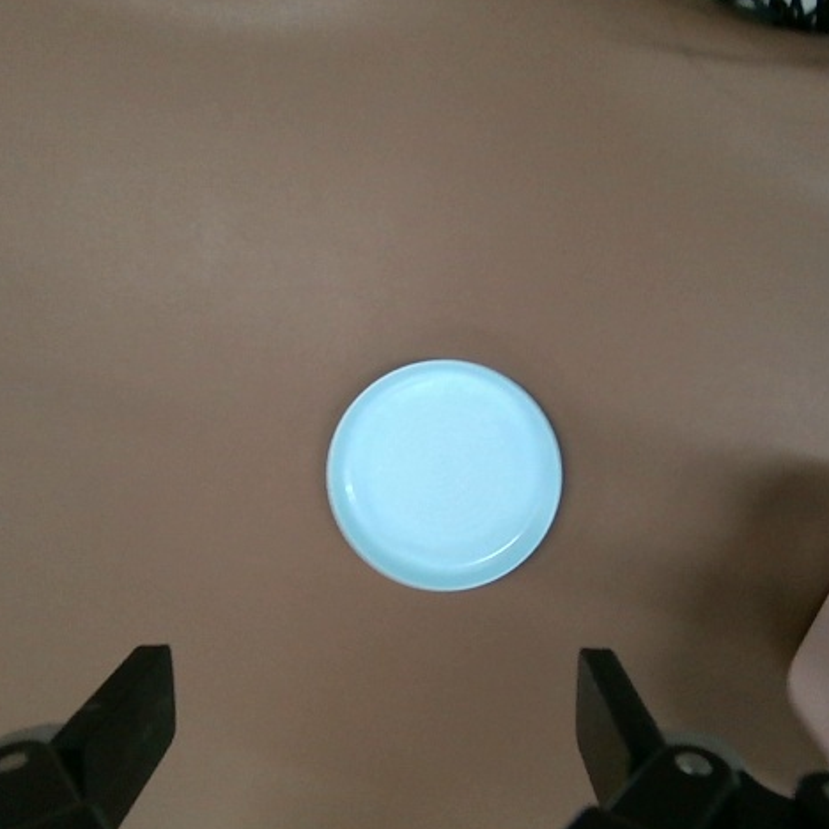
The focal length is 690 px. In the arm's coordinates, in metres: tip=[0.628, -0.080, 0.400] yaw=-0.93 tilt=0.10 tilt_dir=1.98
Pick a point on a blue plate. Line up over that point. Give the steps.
Blue plate: at (445, 475)
Spot straight below the gripper: (453, 470)
Offset right in the image ≈ -0.006 m
Offset up in the image ≈ -0.003 m
Image right, in the arm's axes = (cos(yaw), sin(yaw)) = (cos(-0.93), sin(-0.93)) = (0.598, -0.802)
Image up, in the arm's axes = (-sin(yaw), cos(yaw)) = (0.802, 0.598)
Move = offset right × image right + offset up × image up = -0.006 × (0.598, -0.802) + (-0.003) × (0.802, 0.598) = (-0.006, 0.003) m
New position = tip + move = (0.628, -0.080) + (-0.006, 0.003) = (0.622, -0.077) m
Length of the move = √((-0.006)² + 0.003²) = 0.007 m
Already lined up (within 0.02 m)? 0.007 < 0.02, so yes
